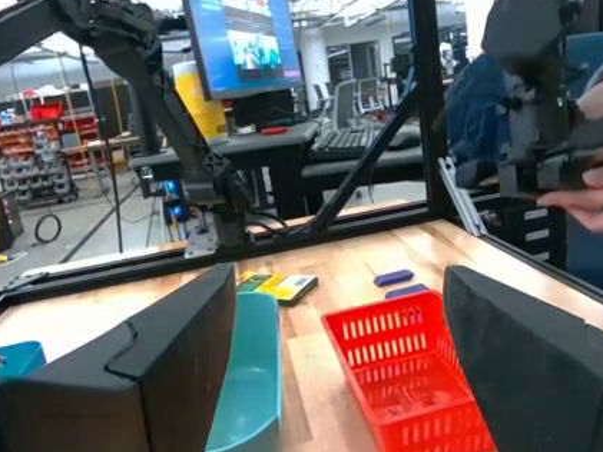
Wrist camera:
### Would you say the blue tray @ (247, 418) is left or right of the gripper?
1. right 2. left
2

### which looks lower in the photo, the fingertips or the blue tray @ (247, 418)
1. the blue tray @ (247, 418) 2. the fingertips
1

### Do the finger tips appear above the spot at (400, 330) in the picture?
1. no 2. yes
2

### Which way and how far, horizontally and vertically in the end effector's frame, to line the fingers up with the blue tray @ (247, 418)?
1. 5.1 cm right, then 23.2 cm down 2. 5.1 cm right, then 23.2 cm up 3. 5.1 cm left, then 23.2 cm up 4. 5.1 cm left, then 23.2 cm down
4

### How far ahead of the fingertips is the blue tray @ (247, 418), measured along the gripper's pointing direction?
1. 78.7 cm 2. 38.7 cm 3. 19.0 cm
3

